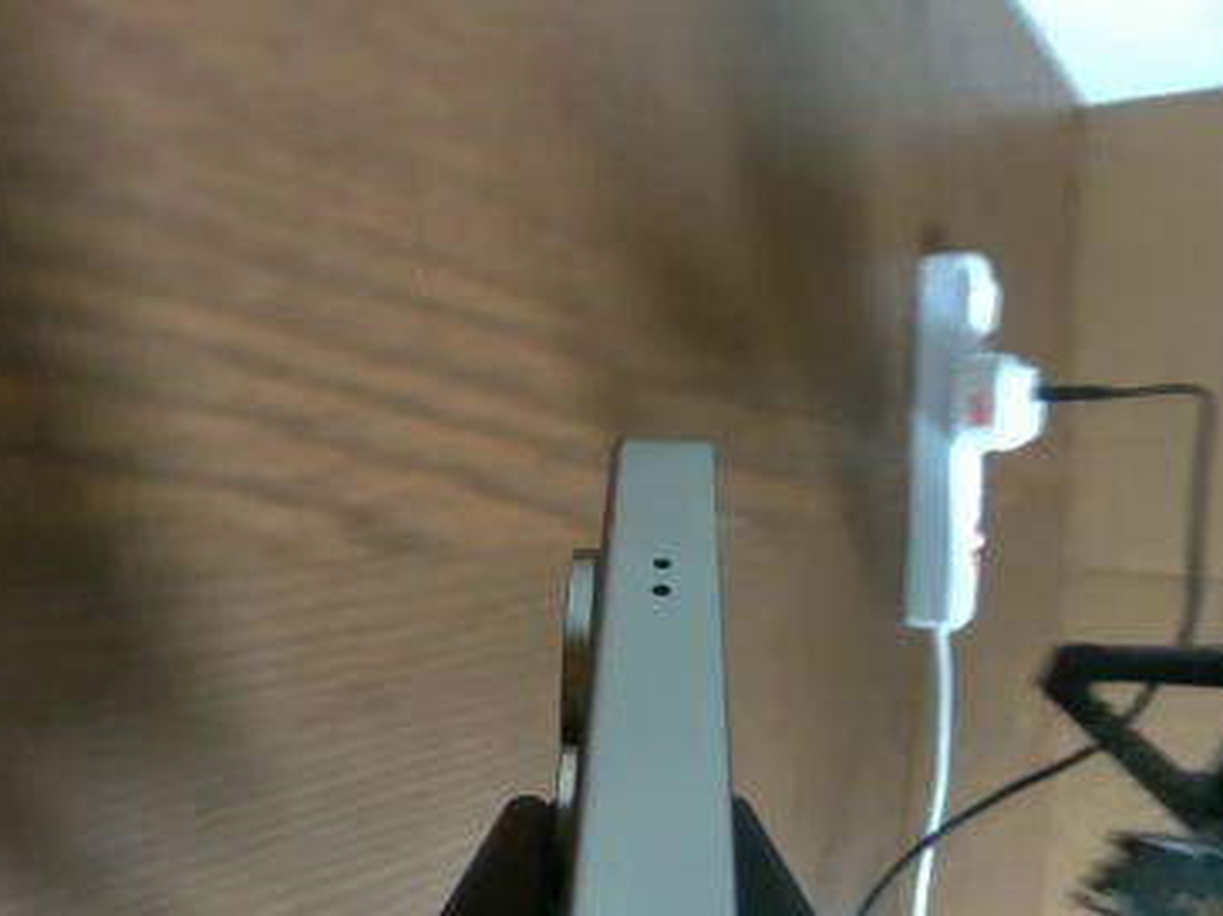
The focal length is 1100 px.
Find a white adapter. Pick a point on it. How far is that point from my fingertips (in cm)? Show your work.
Where the fingertips would meet: at (624, 860), depth: about 9.5 cm
White adapter: at (975, 385), depth: about 57.6 cm
Forward = object depth - fingertip depth = 57.6 - 9.5 = 48.1 cm
Right of the fingertips: about 18.0 cm
Down from the fingertips: about -8.0 cm
Distance = sqrt(forward^2 + right^2 + down^2) = sqrt(48.1^2 + 18.0^2 + (-8.0)^2) = 52.0 cm
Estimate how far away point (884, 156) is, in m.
0.558
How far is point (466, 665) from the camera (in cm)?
30.0
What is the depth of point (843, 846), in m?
0.547
